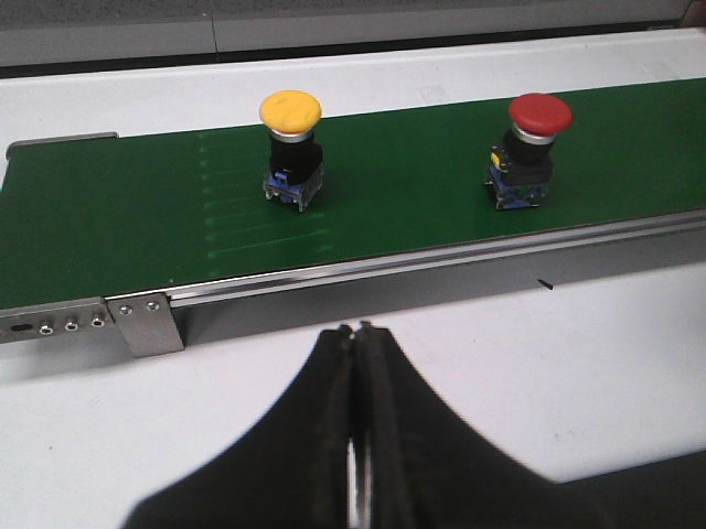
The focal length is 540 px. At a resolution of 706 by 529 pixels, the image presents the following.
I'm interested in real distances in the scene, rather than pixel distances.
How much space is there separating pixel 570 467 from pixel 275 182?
263 mm

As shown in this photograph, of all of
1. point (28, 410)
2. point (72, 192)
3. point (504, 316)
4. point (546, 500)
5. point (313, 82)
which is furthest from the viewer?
point (313, 82)

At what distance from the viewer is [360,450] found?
10.7 cm

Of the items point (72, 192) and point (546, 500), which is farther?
point (72, 192)

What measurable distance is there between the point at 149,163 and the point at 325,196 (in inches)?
5.26

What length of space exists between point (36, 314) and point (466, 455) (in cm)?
31.5

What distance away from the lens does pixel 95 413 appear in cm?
34.9

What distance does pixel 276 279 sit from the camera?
34.5 centimetres

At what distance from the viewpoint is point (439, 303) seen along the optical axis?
41.6 centimetres

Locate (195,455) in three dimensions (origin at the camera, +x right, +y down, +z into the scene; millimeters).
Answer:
(-97, 133, 335)

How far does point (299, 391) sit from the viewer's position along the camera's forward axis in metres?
0.089

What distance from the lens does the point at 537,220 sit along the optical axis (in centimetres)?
37.8

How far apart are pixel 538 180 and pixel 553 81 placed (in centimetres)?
30.4

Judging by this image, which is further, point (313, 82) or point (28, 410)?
point (313, 82)

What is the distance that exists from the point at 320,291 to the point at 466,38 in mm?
403

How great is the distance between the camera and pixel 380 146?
42.5 centimetres

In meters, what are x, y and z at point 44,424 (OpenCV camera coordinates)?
(-0.194, 0.116, 0.342)

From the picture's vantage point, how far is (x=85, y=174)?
38.9 centimetres

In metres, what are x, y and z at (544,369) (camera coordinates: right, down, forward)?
(0.134, 0.091, 0.384)

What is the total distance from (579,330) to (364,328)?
33.7 centimetres

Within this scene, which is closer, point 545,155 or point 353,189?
point 545,155

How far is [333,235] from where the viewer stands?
0.363 metres

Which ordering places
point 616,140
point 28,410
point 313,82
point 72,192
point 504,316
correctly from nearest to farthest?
point 28,410 < point 72,192 < point 504,316 < point 616,140 < point 313,82
